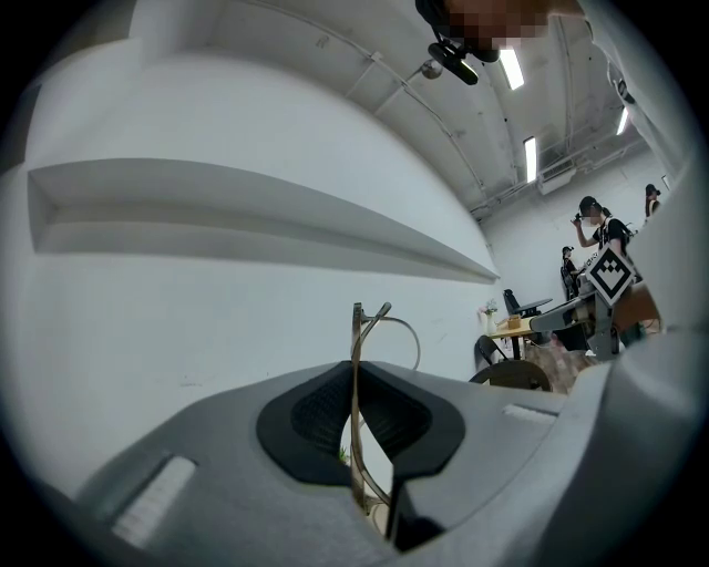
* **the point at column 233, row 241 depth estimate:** 39.4 centimetres.
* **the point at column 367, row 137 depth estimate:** 86.4 centimetres.
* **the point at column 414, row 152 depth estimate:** 172.4 centimetres.
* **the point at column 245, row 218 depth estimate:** 42.9 centimetres.
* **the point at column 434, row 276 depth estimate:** 107.6 centimetres.
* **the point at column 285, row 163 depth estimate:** 38.0 centimetres.
